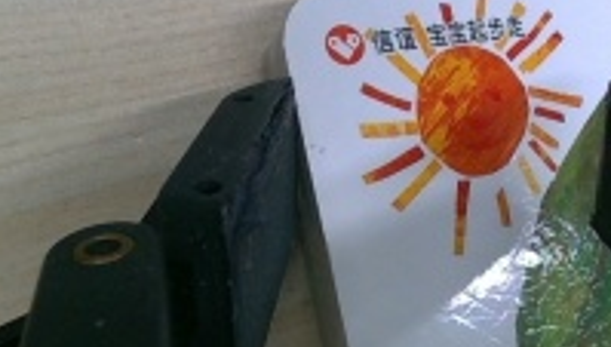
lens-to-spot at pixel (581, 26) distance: 118 mm
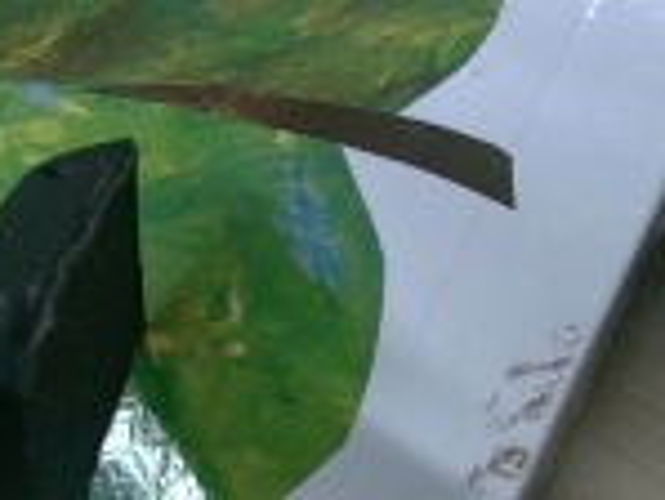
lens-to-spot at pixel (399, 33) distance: 112 mm
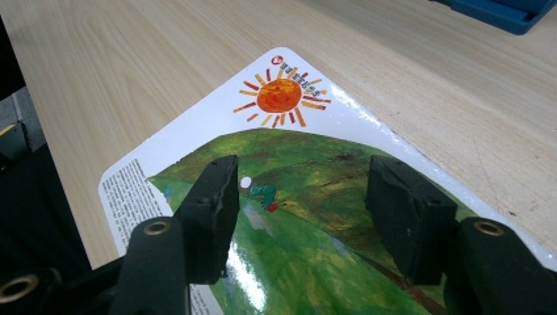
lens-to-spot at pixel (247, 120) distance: 153 mm
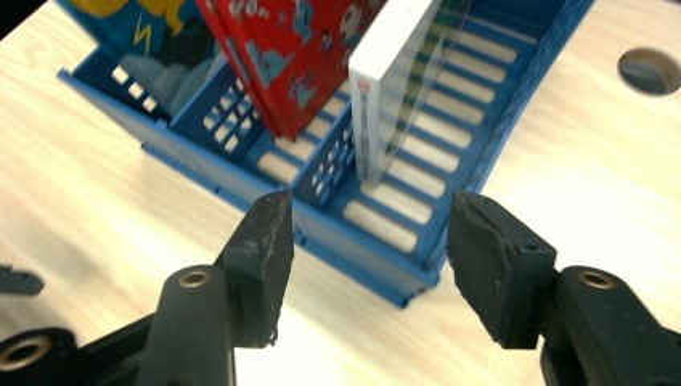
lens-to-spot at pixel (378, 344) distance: 234 mm
